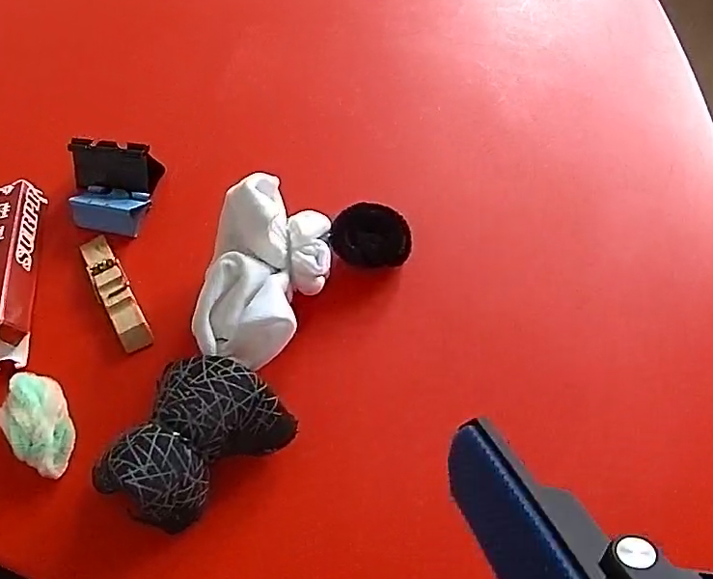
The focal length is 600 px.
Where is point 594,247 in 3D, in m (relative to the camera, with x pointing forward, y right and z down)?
(0.244, 0.105, -0.017)

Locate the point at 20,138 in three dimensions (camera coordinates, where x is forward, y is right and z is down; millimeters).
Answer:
(274, -177, -82)

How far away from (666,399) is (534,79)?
179mm

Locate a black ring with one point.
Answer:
[371,234]

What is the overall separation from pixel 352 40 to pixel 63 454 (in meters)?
0.259

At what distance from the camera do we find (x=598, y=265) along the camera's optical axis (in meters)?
0.239

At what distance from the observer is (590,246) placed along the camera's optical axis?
0.244m

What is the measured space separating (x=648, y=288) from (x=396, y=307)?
0.113 metres

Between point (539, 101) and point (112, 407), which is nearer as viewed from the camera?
point (112, 407)

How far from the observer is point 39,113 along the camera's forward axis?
28.5 cm

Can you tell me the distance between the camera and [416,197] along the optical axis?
0.255m

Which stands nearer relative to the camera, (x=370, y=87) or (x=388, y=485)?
(x=388, y=485)

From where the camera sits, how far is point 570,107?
0.948 ft

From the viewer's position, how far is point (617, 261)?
240mm

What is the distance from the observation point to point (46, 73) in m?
0.303

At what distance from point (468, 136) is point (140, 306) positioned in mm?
169

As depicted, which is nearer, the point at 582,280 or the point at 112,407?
the point at 112,407

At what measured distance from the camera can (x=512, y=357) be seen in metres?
0.217
